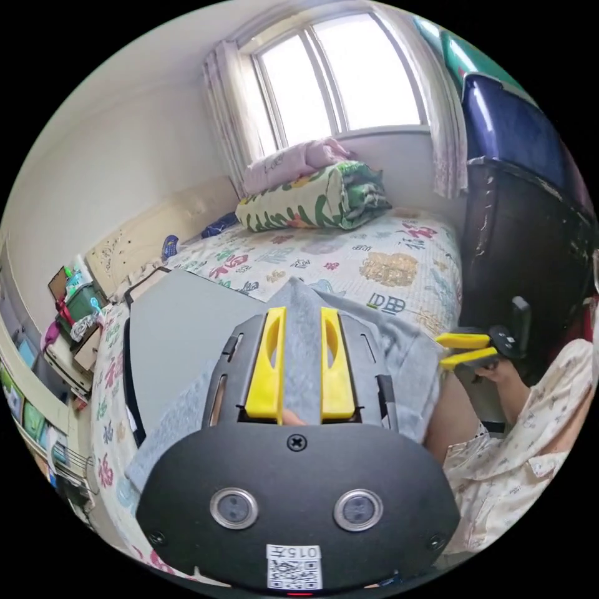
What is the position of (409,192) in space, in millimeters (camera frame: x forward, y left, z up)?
(1143, -898, 961)

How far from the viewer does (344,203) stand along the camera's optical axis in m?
0.942

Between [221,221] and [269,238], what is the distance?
60.44 inches

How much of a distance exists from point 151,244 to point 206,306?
2228 mm

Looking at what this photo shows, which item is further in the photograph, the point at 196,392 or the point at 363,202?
the point at 363,202

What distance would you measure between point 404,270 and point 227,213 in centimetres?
290.8

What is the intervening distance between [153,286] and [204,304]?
1076 mm

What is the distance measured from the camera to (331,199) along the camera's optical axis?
0.923m

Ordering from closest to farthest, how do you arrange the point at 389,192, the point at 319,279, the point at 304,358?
the point at 304,358 → the point at 319,279 → the point at 389,192

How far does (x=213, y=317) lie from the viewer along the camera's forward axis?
0.617 m

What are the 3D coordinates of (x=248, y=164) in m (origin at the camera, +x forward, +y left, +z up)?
(1.734, 0.707, 1.796)

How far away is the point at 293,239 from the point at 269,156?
922 mm

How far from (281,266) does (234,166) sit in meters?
2.284

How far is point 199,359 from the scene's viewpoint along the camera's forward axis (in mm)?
470

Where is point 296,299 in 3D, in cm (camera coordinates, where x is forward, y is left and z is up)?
(51.6, 2.0, 1.9)

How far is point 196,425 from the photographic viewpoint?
27.4cm

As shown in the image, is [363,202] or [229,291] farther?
[363,202]

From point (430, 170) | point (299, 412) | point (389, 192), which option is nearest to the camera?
point (299, 412)

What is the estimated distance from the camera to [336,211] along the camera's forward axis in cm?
94.8

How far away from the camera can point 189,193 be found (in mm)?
2015

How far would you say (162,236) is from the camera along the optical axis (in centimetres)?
191.0

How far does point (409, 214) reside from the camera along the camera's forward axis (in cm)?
111.9

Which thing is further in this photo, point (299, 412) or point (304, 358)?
point (304, 358)
